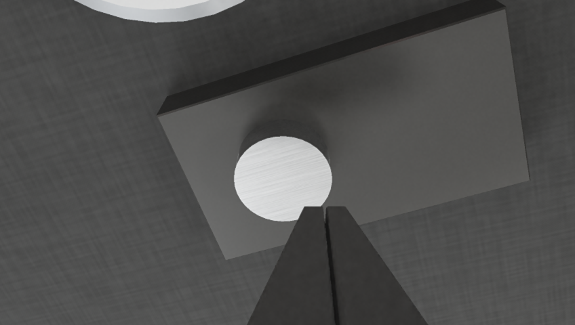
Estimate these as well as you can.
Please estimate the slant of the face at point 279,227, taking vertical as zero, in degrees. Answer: 90
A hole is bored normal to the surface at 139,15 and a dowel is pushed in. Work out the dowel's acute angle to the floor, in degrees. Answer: 45
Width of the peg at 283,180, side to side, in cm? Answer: 2.8
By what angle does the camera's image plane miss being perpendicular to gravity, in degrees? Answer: 28
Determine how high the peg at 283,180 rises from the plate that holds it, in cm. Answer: 1.2
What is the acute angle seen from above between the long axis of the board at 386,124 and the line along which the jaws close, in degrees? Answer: 19
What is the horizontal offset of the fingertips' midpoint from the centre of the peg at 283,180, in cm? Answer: 1.2
